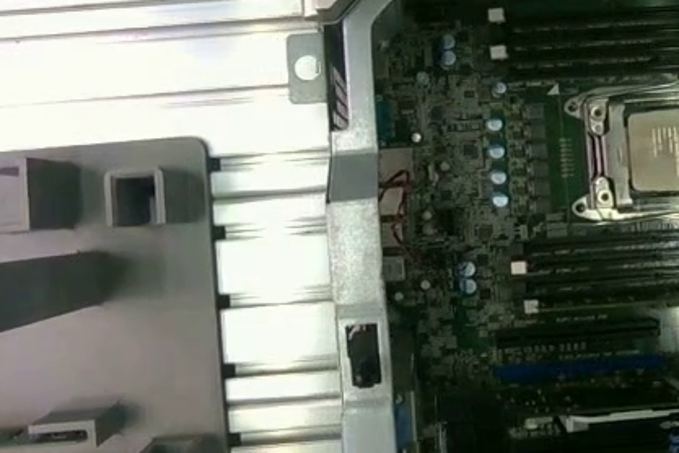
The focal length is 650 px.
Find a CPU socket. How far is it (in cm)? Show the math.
Location: (660, 142)
Edges: (655, 87), (663, 215)
Size in pixels = √((663 − 655)² + (215 − 87)²) = 128 px
Actual size ≈ 7.1 cm
Distance = focal length × actual size ÷ size in pixels = 650 × 7.1 ÷ 128 = 36.1 cm
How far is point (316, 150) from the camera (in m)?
0.375
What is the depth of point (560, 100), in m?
0.360
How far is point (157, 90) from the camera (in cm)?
37.5
